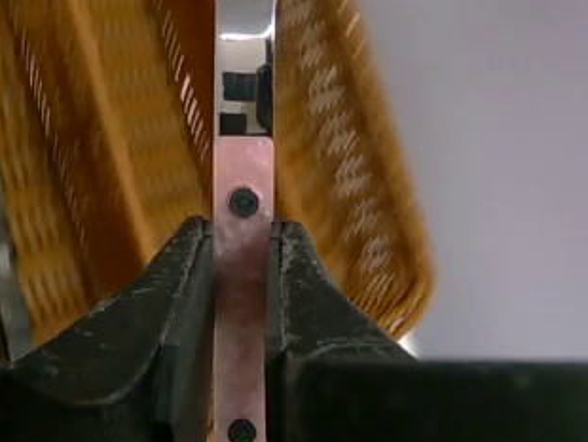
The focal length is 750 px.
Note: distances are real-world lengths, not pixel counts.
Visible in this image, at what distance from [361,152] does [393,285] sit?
0.08m

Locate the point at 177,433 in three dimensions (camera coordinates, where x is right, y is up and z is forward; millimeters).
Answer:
(-11, -20, 72)

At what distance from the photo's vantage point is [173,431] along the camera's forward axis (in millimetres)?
69

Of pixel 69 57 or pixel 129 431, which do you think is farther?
pixel 69 57

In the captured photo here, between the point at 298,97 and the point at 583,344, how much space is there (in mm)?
260

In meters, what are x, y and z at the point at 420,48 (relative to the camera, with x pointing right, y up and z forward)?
(0.091, 0.124, 0.530)

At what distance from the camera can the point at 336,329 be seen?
9.0 centimetres

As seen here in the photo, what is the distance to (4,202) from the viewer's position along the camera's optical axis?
0.978 ft

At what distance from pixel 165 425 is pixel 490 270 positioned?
19.70 inches

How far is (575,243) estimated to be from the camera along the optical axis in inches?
19.90

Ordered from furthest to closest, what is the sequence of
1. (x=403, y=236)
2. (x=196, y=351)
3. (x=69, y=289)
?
(x=403, y=236) → (x=69, y=289) → (x=196, y=351)

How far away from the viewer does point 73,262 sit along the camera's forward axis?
1.050ft

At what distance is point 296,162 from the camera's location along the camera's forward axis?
0.45 meters

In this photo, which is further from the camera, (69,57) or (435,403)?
(69,57)

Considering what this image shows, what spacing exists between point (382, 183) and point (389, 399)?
1.315 feet

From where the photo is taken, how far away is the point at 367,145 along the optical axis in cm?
43.1

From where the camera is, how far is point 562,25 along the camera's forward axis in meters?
0.47

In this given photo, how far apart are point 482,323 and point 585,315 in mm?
73

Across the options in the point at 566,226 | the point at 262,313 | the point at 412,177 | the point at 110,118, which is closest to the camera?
the point at 262,313

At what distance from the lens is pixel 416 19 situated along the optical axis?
527 mm

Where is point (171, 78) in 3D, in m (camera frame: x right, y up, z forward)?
(-0.063, 0.074, 0.380)

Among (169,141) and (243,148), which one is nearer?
(243,148)

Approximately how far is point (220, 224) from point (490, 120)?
421mm
